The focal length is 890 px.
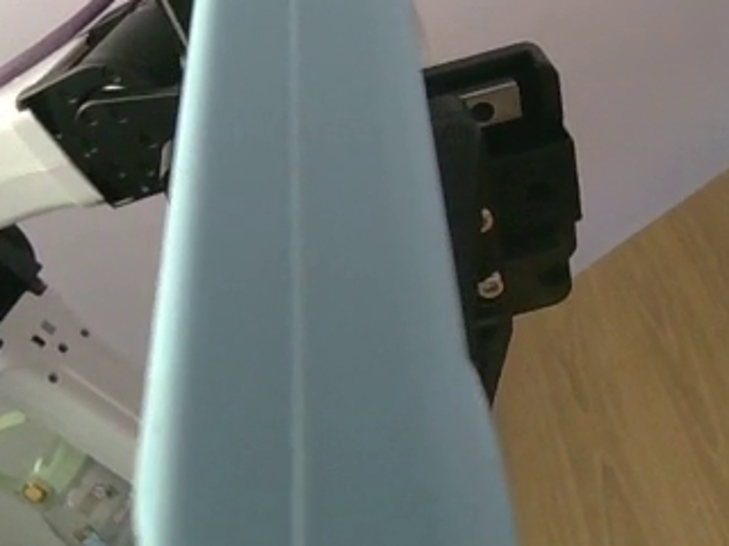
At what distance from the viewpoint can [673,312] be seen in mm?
649

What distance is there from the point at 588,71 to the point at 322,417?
28.24 inches

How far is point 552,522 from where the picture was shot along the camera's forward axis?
0.60 metres

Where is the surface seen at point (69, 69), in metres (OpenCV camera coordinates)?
(-0.114, -0.079, 0.334)

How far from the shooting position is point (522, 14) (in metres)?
0.70

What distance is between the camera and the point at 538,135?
233mm

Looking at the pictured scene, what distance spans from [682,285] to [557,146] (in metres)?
0.46

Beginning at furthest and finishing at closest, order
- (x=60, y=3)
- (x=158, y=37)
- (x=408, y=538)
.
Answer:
(x=60, y=3) → (x=158, y=37) → (x=408, y=538)

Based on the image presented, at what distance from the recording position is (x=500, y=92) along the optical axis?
0.733 feet

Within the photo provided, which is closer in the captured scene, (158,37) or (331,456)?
(331,456)

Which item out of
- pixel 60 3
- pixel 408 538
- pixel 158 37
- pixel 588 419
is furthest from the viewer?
pixel 60 3

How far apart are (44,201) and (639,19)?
1.673 feet

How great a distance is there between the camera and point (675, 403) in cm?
59.0

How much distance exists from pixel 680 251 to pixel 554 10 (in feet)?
0.69

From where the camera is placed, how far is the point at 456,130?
19.5cm

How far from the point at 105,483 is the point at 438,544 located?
94.1cm

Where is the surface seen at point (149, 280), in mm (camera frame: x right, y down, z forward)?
(-207, 7, 852)

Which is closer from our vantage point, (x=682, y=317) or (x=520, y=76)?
(x=520, y=76)

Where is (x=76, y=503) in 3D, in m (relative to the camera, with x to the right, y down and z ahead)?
(-0.296, 0.235, 0.918)

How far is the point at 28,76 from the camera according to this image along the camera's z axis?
0.37 meters

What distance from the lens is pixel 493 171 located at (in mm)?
238

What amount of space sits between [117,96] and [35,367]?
0.24m

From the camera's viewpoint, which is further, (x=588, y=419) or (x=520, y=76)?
(x=588, y=419)
